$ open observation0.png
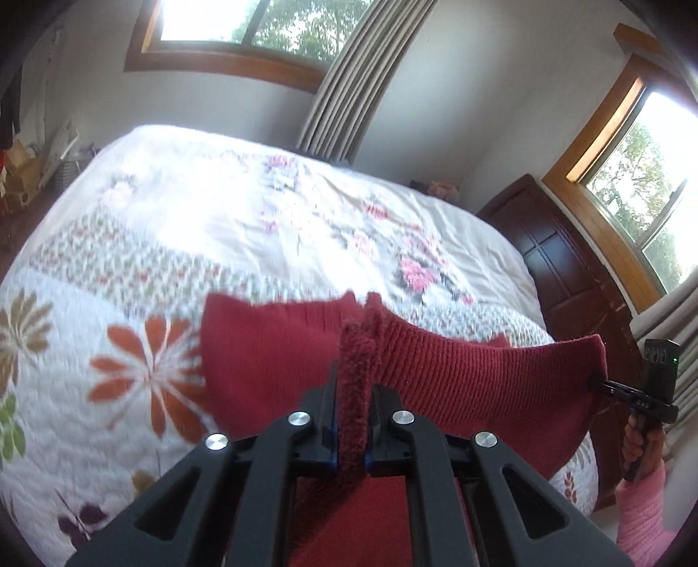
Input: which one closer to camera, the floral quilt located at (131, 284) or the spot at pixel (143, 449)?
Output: Looks like the spot at pixel (143, 449).
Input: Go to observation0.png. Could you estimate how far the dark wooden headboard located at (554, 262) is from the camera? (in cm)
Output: 104.0 centimeters.
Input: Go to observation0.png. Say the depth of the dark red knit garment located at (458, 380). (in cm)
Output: The dark red knit garment located at (458, 380) sits about 14.3 centimeters away.
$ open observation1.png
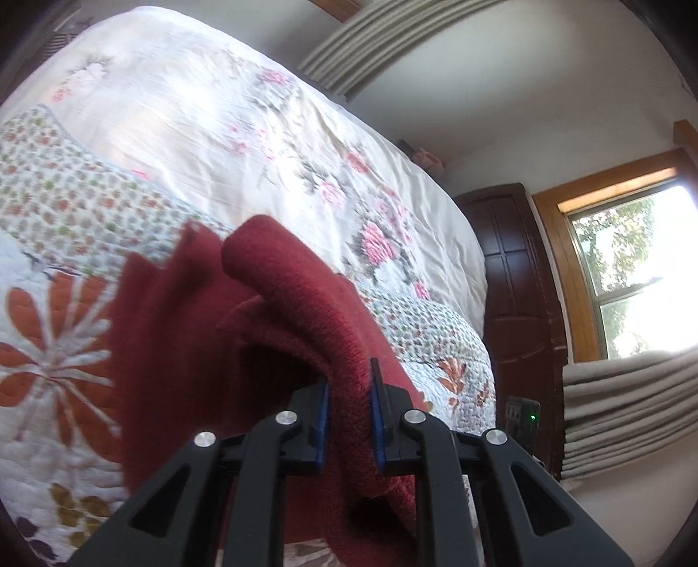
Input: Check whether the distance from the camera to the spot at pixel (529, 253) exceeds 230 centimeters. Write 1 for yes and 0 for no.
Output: 0
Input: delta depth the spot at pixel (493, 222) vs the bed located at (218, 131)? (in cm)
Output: Around 83.6 centimeters deeper.
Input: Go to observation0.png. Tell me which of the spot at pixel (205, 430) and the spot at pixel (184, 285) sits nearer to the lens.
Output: The nearer one is the spot at pixel (205, 430).
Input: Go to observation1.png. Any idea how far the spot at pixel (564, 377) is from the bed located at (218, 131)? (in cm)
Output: Around 147.1 centimeters.
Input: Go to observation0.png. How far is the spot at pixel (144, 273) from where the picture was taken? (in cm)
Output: 27.8 centimeters from the camera.
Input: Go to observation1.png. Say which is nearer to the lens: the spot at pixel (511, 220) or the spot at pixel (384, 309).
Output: It looks like the spot at pixel (384, 309) is nearer.
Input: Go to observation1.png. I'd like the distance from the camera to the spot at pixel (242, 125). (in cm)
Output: Depth: 52.8 centimeters.
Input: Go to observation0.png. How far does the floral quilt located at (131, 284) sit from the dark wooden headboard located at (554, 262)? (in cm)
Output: 152.8 centimeters
